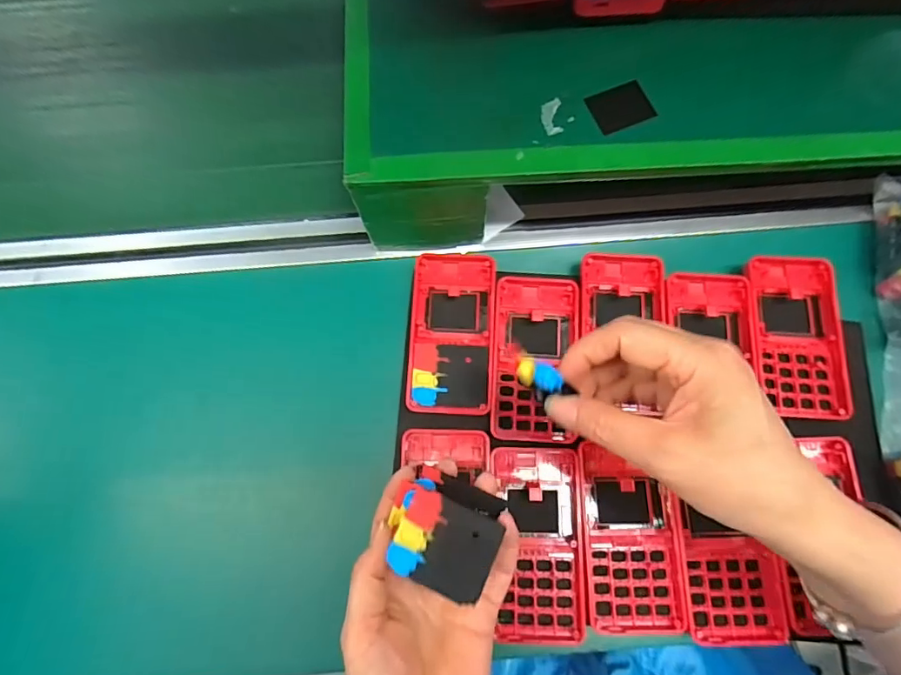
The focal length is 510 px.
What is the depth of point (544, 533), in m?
0.340
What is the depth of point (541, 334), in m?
0.370
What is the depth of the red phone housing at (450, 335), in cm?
38.2
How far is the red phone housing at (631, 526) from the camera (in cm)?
34.4
